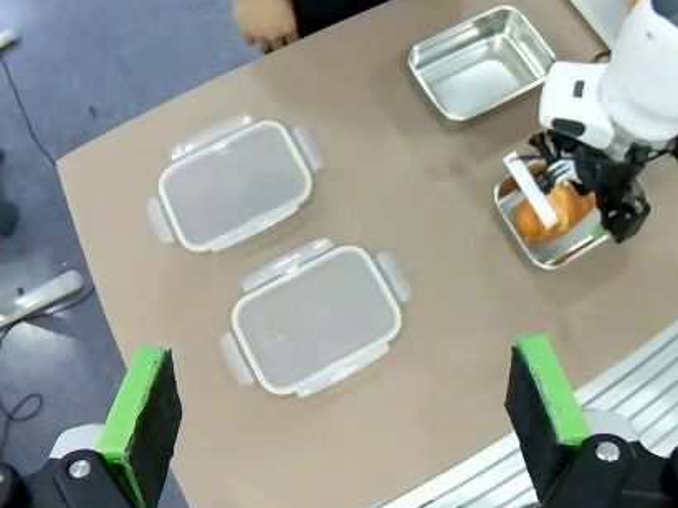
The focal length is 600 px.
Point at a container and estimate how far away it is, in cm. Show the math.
Position in the image: (485, 62)
Opposite edges: (462, 23), (502, 104)
Apparent span = sqrt((502 - 462)**2 + (104 - 23)**2) = 90 px
Real span ~ 12.6 cm
Distance = focal length * real span / apparent span = 600 * 12.6 / 90 = 84.0 cm
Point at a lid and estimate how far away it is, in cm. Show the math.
Position in the image: (232, 186)
Opposite edges: (167, 214), (298, 153)
Apparent span = sqrt((298 - 167)**2 + (214 - 153)**2) = 145 px
Real span ~ 19.0 cm
Distance = focal length * real span / apparent span = 600 * 19.0 / 145 = 78.6 cm
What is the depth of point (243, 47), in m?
1.867
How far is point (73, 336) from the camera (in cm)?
160.2
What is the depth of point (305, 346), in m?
0.702
